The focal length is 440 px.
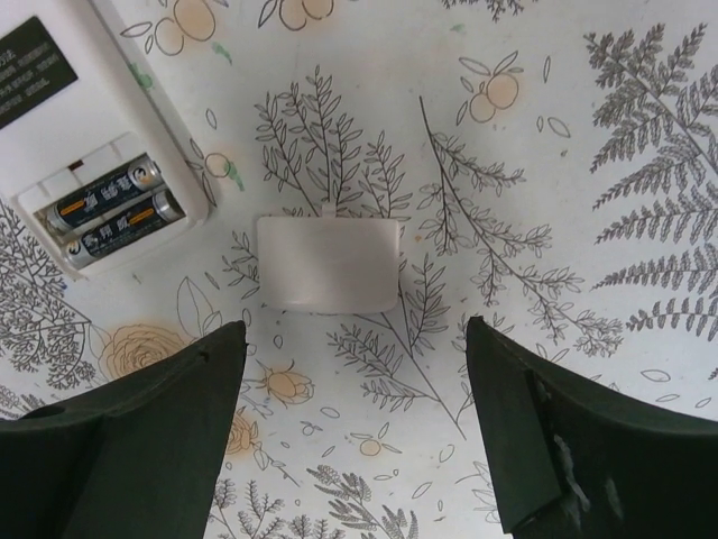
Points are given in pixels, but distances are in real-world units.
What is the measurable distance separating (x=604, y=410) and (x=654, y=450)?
0.022 m

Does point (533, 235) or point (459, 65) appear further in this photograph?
point (533, 235)

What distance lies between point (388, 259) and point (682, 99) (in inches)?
4.09

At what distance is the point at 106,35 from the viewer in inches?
4.96

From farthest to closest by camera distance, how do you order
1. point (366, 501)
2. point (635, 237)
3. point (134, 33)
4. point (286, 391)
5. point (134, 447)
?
point (366, 501) → point (286, 391) → point (635, 237) → point (134, 33) → point (134, 447)

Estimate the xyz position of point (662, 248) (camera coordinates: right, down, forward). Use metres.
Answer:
(0.106, -0.009, 0.153)

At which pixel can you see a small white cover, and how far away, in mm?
(328, 265), 158 mm

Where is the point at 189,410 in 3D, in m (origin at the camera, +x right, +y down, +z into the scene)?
(-0.039, 0.031, 0.099)

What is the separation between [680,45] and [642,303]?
0.281ft

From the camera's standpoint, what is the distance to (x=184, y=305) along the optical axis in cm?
16.6

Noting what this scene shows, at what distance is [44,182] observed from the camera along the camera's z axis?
0.431 feet

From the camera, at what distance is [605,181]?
0.474ft

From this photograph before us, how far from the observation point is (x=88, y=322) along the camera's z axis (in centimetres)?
17.0

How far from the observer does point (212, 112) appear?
139 millimetres

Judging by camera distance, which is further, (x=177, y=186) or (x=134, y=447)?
(x=177, y=186)

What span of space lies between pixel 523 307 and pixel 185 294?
0.126 metres

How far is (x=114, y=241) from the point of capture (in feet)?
0.458

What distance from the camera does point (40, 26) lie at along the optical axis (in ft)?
0.374
